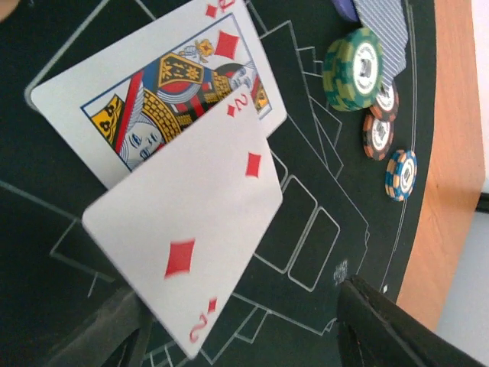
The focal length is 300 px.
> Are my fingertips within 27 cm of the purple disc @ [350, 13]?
Yep
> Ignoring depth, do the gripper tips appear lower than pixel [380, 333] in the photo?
Nope
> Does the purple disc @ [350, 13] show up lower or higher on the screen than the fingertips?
Higher
